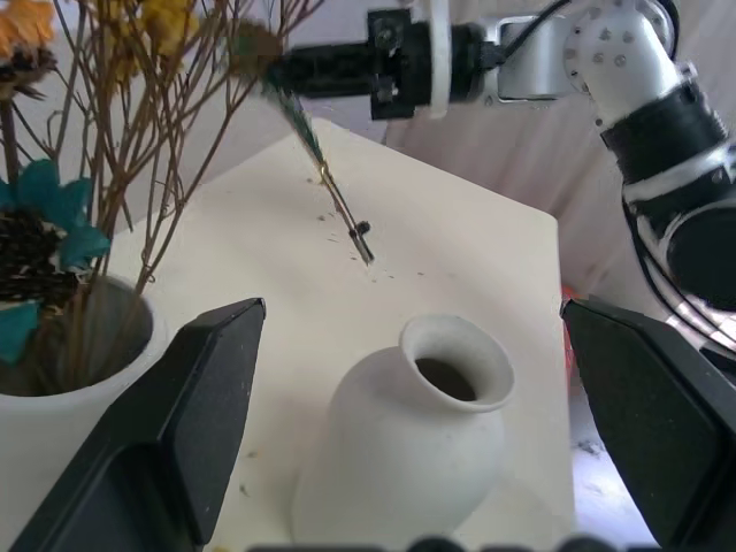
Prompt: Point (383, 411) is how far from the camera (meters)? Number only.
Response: 0.176

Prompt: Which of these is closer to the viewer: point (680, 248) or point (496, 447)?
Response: point (496, 447)

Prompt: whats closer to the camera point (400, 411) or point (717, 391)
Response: point (717, 391)

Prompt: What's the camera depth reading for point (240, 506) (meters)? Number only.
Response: 0.240

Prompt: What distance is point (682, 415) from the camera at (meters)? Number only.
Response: 0.065

